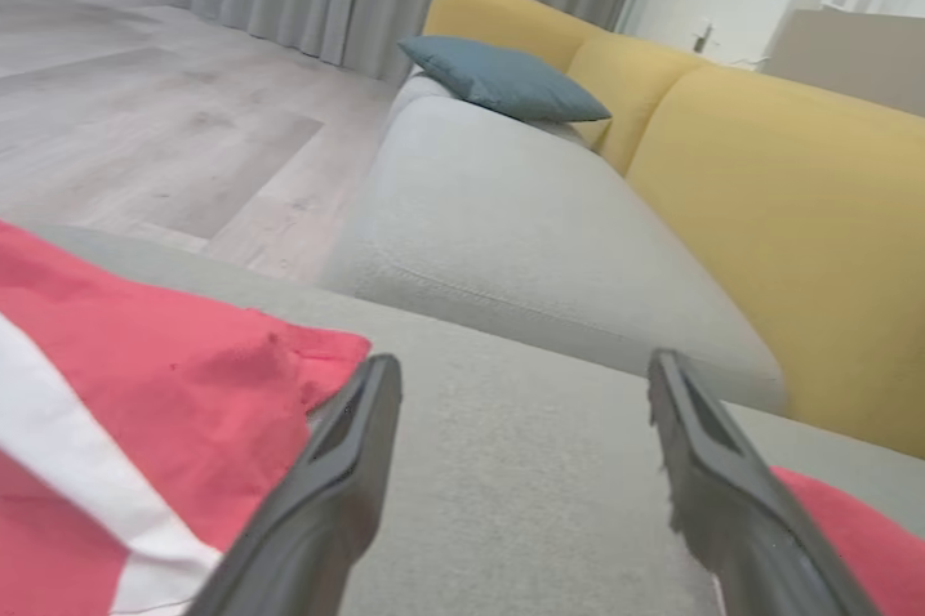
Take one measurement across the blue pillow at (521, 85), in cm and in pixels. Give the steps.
Real size ≈ 65.1 cm
Edges: (398, 44), (610, 116)
Apparent size = √((610 - 398)² + (116 - 44)²) = 224 px
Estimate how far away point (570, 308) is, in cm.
68.2
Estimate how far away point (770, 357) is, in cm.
80.6
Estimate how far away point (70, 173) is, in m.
1.266
